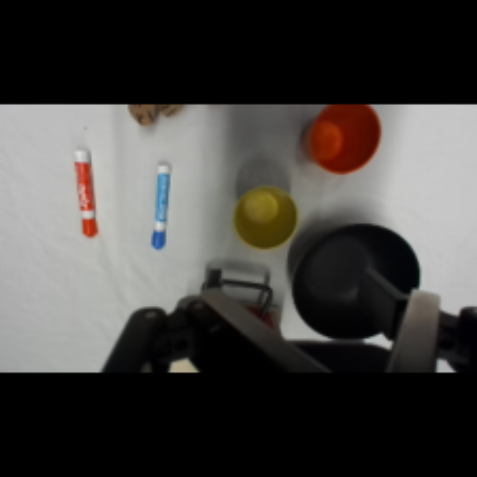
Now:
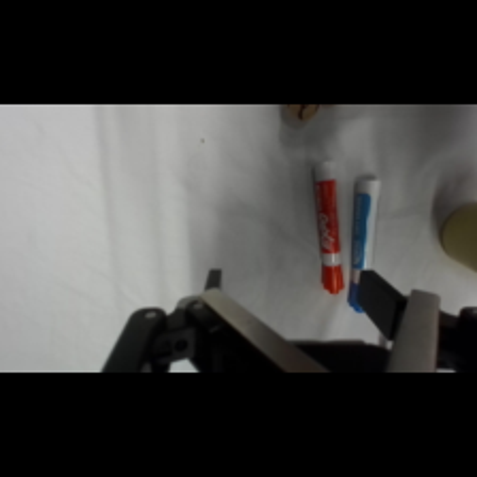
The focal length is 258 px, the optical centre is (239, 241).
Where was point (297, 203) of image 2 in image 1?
[150, 178]
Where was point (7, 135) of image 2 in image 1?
out of view
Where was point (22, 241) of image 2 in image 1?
out of view
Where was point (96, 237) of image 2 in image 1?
[9, 187]
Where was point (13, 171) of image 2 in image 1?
out of view
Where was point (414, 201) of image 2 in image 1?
[222, 184]
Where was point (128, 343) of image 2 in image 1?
on the gripper
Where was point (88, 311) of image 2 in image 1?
[4, 241]
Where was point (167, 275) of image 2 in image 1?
[63, 219]
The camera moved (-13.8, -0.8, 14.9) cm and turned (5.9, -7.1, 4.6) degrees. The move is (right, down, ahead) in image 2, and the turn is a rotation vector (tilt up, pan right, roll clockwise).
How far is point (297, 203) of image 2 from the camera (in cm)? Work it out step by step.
In image 1: (150, 178)
Lens distortion: small
Corrected for the turn = (150, 178) rotated by (-5.9, 7.1, -4.6) degrees = (182, 213)
Parallax in x = 182 - 297 = -115 px
Pixels from centre = 182 - 239 = -57 px
Depth = (focal length * move right - pixels from centre * move ahead) / parallax = (258 * (-13.8) - (-57) * 14.9) / (-115) = (-3560.4 - (-849.3)) / (-115) = -2711.1 / (-115) = 23.6 cm
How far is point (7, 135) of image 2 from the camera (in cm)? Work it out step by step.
In image 1: out of view, so can't triangulate
Depth ≈ 24.7 cm
